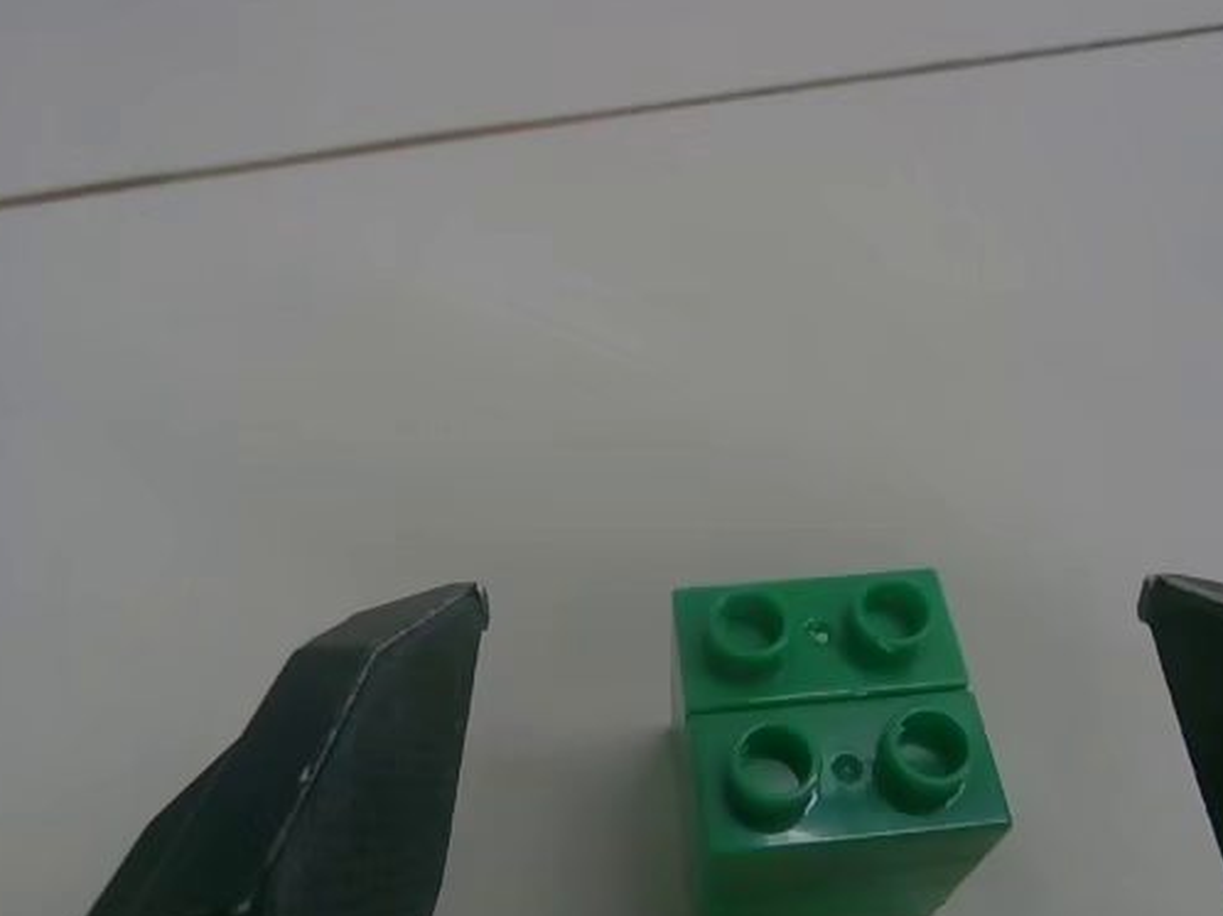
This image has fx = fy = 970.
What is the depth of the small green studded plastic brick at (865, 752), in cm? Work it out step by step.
Physical size ≈ 3.1 cm
Edges: (688, 768), (989, 741)
Apparent size = √((989 − 688)² + (768 − 741)²) = 302 px
Distance = focal length × physical size ÷ apparent size = 970 × 3.1 ÷ 302 = 10.0 cm
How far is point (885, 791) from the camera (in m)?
0.097
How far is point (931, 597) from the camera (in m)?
0.109
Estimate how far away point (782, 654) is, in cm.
10.4
